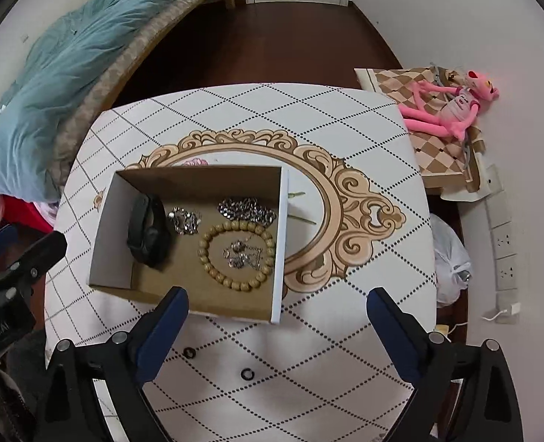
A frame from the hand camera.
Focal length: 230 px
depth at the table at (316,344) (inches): 7.8
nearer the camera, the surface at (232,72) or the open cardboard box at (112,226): open cardboard box at (112,226)
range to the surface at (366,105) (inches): 11.3
